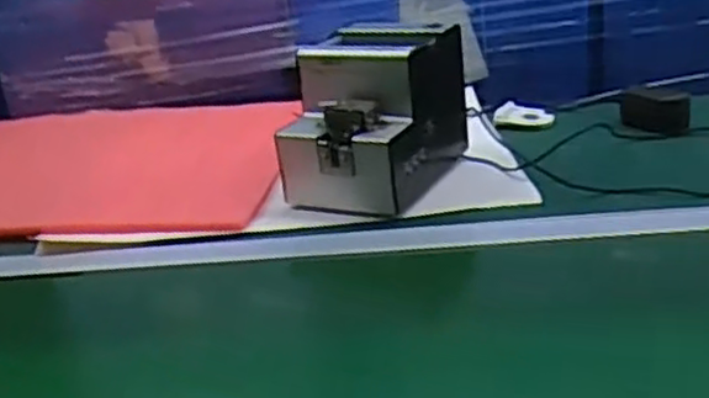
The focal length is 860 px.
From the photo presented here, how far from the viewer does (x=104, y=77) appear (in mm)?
1236

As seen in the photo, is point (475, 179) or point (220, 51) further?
point (220, 51)

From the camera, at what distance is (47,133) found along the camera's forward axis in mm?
1217

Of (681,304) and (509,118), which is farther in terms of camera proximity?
(681,304)

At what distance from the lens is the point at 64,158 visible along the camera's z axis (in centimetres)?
122.7

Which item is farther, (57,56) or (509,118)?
(57,56)

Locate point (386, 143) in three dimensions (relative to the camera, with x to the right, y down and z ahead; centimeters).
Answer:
(3.0, -5.1, 79.7)

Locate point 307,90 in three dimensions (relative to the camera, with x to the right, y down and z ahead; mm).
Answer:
(-46, -107, 855)

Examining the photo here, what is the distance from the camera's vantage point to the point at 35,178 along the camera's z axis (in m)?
1.200

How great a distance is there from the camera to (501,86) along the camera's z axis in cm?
120.4

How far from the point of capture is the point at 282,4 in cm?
116.6

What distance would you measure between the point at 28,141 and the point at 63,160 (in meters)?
0.052

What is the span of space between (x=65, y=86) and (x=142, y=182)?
17.5cm

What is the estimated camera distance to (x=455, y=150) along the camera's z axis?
2.999 feet

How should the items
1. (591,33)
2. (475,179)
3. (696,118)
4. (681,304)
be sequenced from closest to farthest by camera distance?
(475,179)
(696,118)
(591,33)
(681,304)

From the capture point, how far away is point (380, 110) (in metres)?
0.824

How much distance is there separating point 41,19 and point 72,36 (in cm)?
5.1

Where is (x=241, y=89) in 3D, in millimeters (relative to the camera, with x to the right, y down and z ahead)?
(-161, -156, 1242)

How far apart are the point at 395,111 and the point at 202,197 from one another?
550 millimetres

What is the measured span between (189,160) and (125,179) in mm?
96

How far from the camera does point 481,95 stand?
120.0 centimetres

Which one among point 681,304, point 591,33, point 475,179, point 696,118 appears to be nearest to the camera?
point 475,179

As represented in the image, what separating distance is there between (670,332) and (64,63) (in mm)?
991
